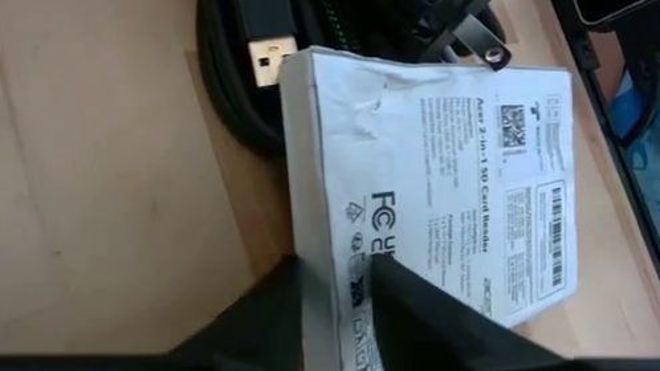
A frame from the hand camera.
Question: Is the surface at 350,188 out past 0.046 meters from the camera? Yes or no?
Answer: yes

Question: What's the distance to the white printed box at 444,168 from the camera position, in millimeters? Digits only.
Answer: 113

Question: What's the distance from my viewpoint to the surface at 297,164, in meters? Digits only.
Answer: 0.091

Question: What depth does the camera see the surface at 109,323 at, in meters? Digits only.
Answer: 0.090

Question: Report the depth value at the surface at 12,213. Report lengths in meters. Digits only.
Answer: 0.084

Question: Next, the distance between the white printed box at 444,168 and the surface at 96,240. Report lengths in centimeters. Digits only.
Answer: 8.6

